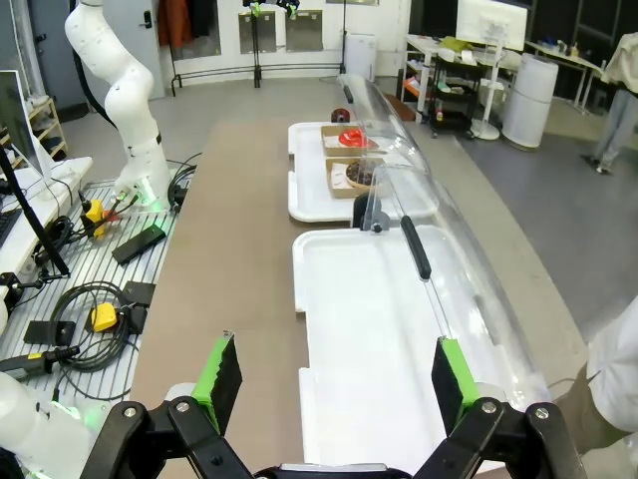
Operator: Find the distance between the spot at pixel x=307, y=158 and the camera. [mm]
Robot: 899 millimetres.
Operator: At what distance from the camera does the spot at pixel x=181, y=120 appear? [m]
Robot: 3.193 metres.
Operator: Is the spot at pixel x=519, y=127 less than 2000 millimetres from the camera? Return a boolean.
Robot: False
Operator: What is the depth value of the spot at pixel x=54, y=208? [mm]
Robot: 907 millimetres.
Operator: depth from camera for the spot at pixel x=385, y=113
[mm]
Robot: 776 millimetres.
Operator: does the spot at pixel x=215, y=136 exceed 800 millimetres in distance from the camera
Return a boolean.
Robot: True
